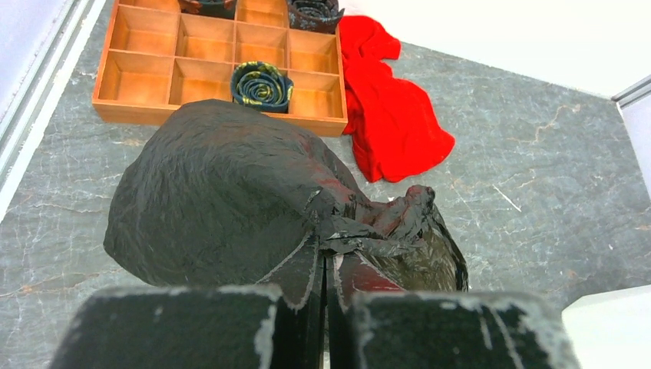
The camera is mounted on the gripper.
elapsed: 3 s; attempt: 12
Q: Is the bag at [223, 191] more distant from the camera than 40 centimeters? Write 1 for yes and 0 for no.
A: 0
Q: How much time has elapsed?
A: 3 s
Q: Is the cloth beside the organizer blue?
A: No, it's red.
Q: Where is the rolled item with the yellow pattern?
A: It is in a compartment of the wooden box.
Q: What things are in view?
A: Black plastic bag, wooden compartment box, rolled-up fabric items, red cloth, gripper.
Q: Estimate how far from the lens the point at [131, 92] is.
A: 48.1 centimeters
